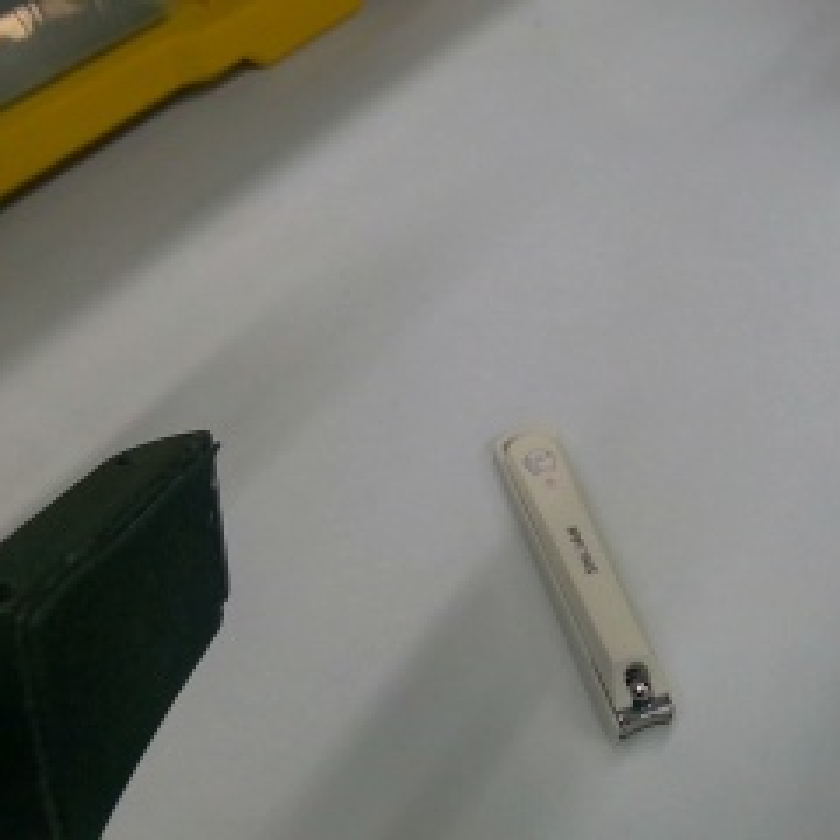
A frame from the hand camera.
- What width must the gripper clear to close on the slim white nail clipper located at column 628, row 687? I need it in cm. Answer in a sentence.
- The breadth of the slim white nail clipper located at column 628, row 687 is about 1.3 cm.
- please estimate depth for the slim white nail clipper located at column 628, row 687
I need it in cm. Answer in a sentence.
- The distance between the lens and the slim white nail clipper located at column 628, row 687 is 14.3 cm.
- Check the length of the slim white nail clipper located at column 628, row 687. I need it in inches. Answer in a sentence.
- The span of the slim white nail clipper located at column 628, row 687 along its longest direction is 2.7 in.
